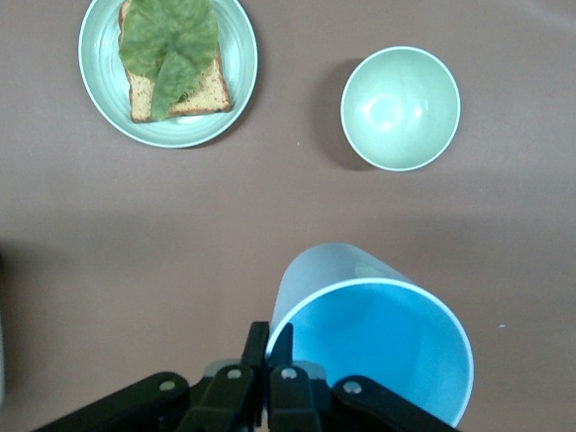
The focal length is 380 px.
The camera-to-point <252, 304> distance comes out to 50.6 cm.
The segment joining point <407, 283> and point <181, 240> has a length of 39.7 cm.
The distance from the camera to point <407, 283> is 13.2 cm.
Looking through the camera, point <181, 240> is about 48.8 cm away.
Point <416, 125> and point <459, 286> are 22.6 cm apart.
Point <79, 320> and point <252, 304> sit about 22.5 cm from each other.
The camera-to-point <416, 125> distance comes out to 45.8 cm.
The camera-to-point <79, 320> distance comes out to 50.0 cm.
